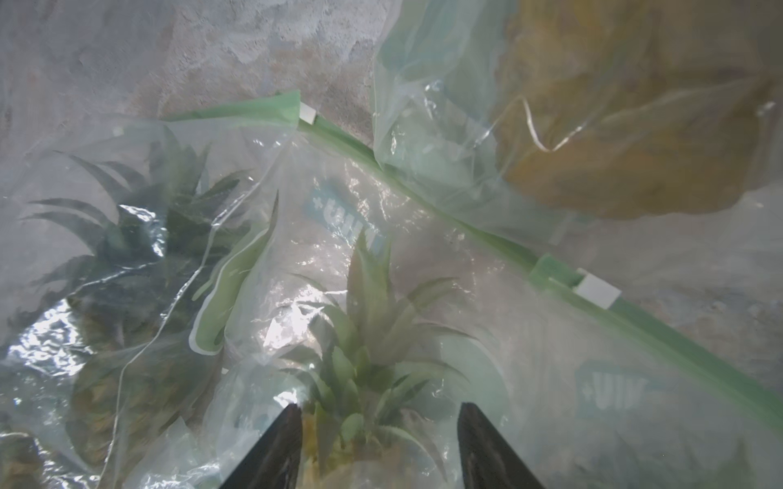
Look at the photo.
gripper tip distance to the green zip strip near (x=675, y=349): 18.9 cm.
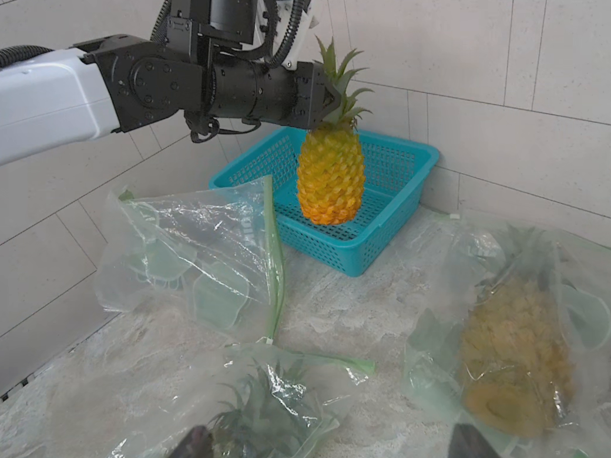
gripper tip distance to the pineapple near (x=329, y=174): 45.0 cm.
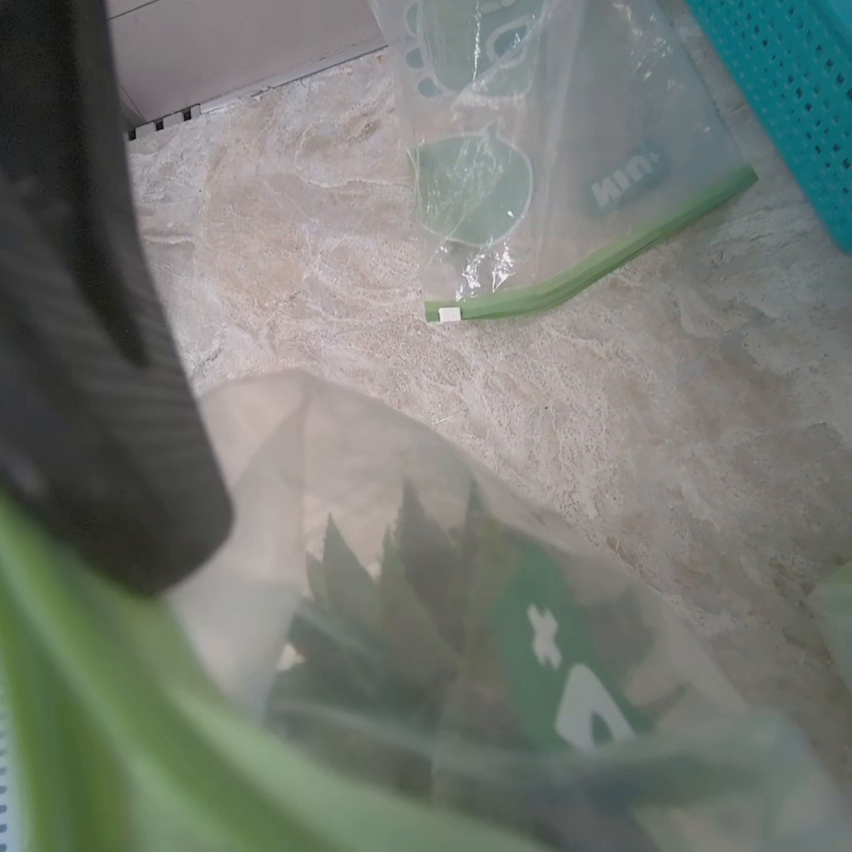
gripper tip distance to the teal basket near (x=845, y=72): 38.2 cm.
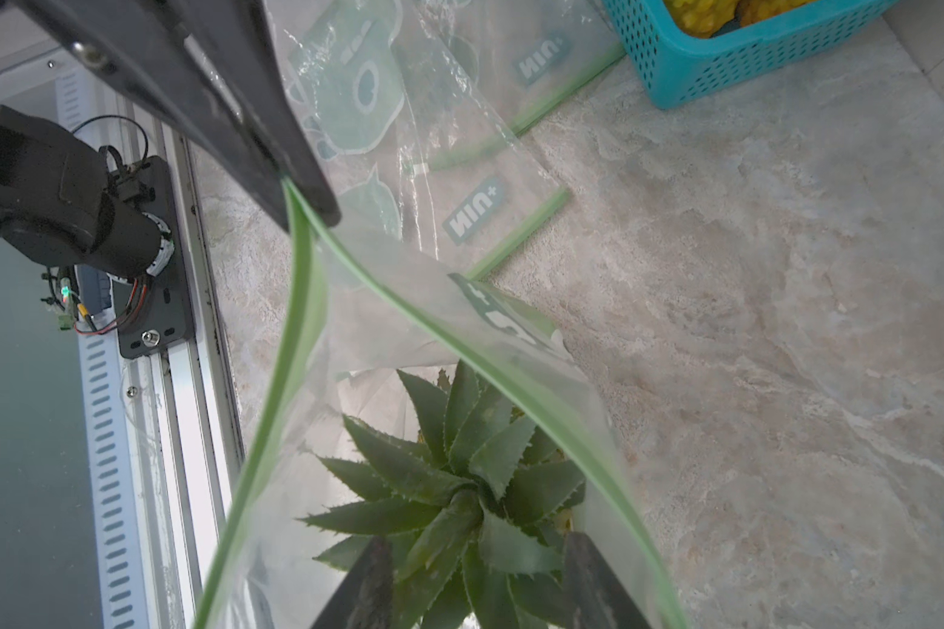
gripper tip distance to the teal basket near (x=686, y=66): 37.3 cm.
